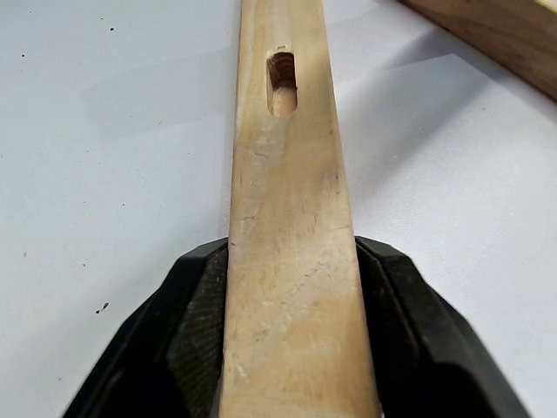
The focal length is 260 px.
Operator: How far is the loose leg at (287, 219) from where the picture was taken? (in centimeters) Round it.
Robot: About 8 centimetres from the camera.
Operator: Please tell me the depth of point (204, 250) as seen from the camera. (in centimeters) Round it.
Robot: Close to 8 centimetres.
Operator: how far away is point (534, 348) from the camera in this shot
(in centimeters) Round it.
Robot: Roughly 8 centimetres.
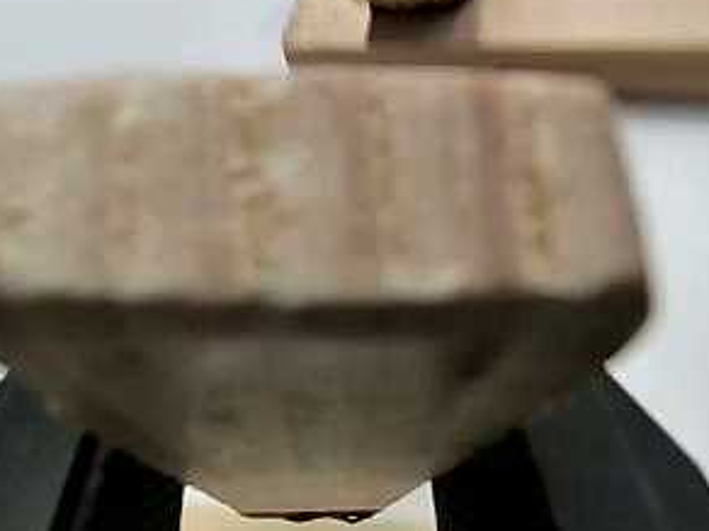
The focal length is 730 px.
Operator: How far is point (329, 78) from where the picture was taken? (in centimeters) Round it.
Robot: About 4 centimetres from the camera.
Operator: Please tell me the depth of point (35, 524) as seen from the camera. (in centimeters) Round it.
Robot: Close to 6 centimetres.
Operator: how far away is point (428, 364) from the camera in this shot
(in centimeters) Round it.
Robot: Roughly 5 centimetres.
